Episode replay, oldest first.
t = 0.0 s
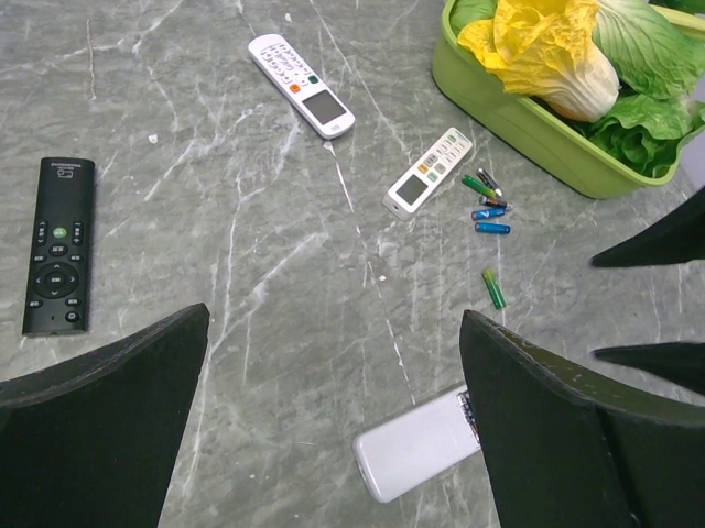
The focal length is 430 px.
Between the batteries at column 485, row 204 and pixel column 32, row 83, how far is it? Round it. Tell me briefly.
About 48 cm apart.
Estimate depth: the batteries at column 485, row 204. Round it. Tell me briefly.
Close to 51 cm.
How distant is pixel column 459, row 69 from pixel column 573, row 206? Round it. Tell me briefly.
Roughly 23 cm in a straight line.
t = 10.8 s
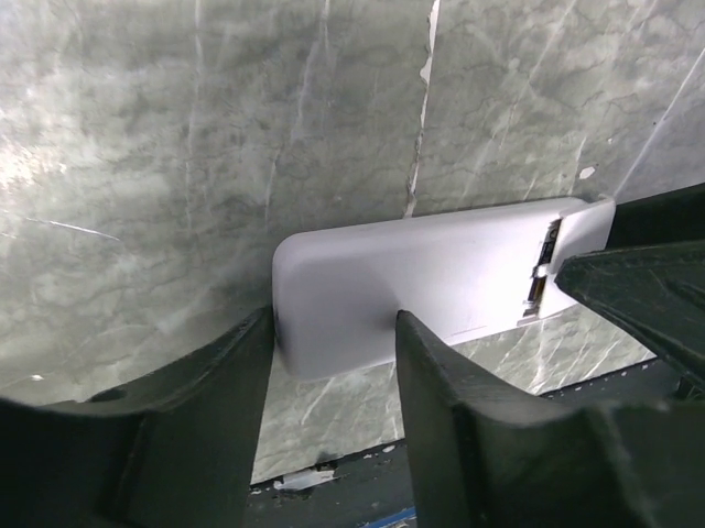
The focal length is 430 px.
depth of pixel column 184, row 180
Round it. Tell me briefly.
Its depth is about 12 cm.
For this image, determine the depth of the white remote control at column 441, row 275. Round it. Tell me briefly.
The white remote control at column 441, row 275 sits about 15 cm away.
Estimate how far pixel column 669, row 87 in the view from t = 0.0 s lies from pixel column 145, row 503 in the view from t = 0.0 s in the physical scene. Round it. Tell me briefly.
Just about 65 cm.
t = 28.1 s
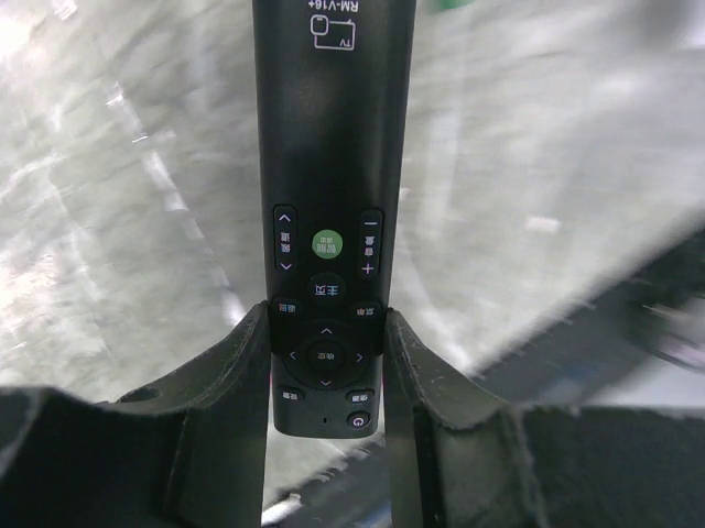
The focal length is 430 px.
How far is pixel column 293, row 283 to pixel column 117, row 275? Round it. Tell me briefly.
Around 8 cm, point to point.
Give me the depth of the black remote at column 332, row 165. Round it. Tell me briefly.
11 cm, roughly.
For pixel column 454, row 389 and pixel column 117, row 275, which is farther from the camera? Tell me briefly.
Farther: pixel column 117, row 275
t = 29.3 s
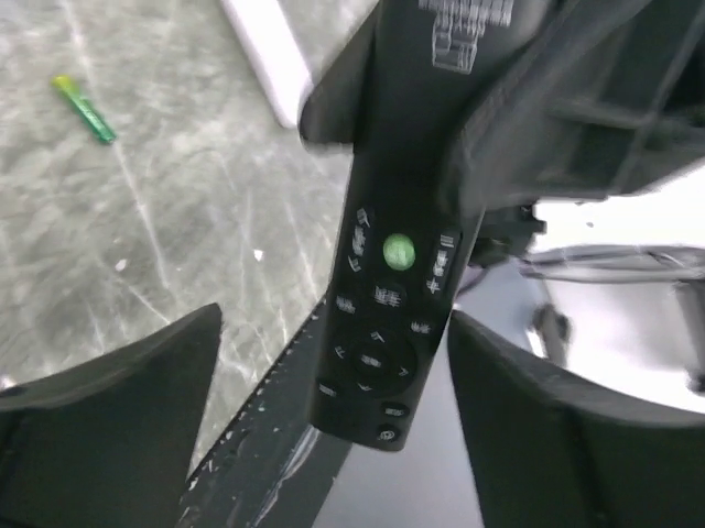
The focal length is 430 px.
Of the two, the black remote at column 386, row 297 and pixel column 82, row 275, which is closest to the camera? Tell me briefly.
The black remote at column 386, row 297.
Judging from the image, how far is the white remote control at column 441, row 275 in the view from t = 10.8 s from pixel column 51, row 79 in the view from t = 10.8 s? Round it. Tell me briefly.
It comes to 12 cm.
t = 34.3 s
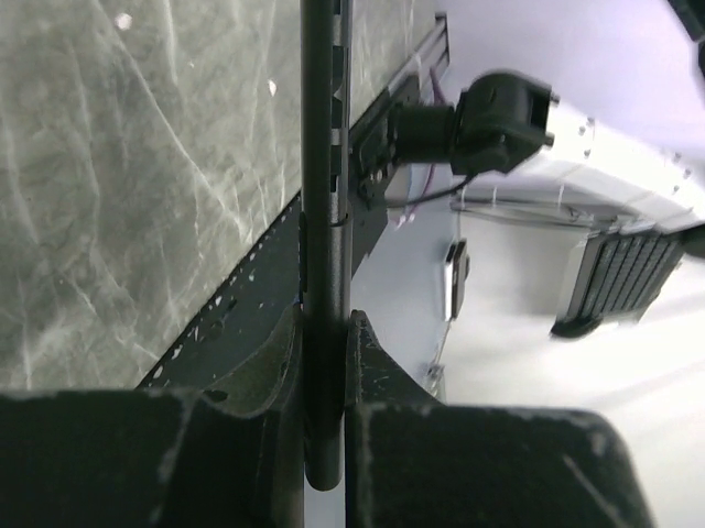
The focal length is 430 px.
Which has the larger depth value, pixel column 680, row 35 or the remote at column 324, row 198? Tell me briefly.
Probably pixel column 680, row 35.
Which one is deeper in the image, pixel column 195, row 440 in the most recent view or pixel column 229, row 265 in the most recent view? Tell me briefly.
I think pixel column 229, row 265 in the most recent view.
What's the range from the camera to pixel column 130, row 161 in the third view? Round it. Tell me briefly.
Depth: 15 cm.
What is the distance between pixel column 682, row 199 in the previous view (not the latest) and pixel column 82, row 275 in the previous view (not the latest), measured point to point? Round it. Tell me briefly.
Roughly 45 cm.
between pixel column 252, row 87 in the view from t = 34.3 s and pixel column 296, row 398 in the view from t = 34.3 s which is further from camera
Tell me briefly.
Pixel column 252, row 87 in the view from t = 34.3 s is deeper.
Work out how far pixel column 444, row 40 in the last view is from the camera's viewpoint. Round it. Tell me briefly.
Estimated at 64 cm.
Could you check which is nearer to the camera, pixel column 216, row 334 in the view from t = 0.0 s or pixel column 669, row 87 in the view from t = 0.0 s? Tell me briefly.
I'd say pixel column 216, row 334 in the view from t = 0.0 s.
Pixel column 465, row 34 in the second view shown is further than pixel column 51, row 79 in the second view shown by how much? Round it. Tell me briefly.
Estimated 3 cm.
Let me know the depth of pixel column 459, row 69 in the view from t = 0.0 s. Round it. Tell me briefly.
51 cm, roughly.
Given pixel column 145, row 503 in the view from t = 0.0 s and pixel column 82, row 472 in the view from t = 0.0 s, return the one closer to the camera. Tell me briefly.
pixel column 82, row 472 in the view from t = 0.0 s
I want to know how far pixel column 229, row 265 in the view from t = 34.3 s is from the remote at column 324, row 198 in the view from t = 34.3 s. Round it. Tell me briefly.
approx 17 cm
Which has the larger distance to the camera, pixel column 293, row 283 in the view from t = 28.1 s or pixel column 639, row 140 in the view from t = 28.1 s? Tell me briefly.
Pixel column 639, row 140 in the view from t = 28.1 s, by depth.
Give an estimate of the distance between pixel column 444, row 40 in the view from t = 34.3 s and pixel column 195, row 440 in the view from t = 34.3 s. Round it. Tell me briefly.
It's about 72 cm.
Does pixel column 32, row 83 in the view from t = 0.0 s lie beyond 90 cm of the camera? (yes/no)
No
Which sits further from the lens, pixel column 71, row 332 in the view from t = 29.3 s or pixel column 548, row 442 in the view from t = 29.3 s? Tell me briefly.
Pixel column 71, row 332 in the view from t = 29.3 s, I'd say.
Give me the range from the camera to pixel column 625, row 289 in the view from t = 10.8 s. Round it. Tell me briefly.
Somewhere near 15 cm.
